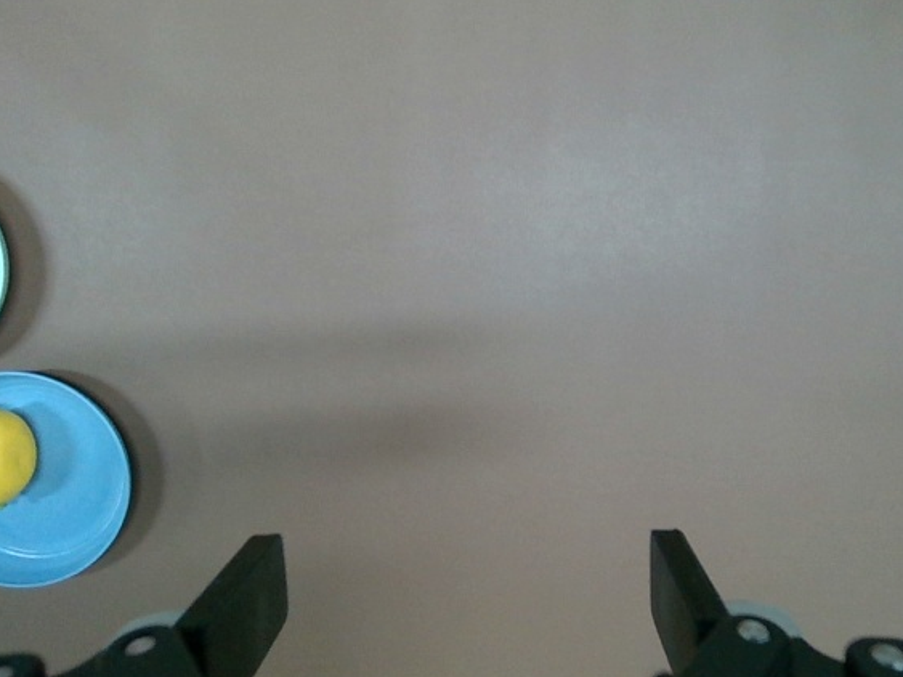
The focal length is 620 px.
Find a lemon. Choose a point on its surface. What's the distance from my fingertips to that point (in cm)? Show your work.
Where the fingertips would meet: at (470, 539), depth ~ 16.4 cm
Lemon: at (7, 458), depth ~ 53.9 cm
Forward = object depth - fingertip depth = 53.9 - 16.4 = 37.5 cm
Right of the fingertips ~ -43.1 cm
Down from the fingertips ~ 6.7 cm
Straight-line distance = sqrt(forward**2 + right**2 + down**2) = sqrt(37.5**2 + (-43.1)**2 + 6.7**2) = 57.5 cm
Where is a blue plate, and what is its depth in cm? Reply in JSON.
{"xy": [74, 522], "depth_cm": 57.9}
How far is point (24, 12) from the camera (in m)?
0.544
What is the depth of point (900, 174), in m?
0.562
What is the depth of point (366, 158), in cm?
55.8
